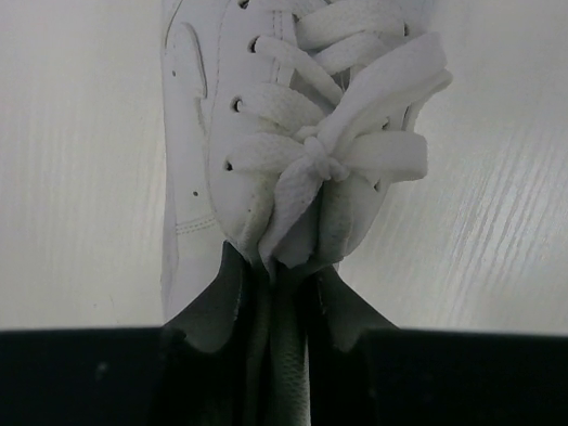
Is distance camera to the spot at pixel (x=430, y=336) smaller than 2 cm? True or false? false
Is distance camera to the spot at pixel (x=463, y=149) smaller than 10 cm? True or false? false
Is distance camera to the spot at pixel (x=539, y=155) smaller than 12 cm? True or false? false
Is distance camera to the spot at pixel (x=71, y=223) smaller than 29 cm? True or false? true
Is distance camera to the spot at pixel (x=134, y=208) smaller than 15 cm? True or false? false
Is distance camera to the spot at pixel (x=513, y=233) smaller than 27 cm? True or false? true
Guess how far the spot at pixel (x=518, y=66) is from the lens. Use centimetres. 17.2 cm
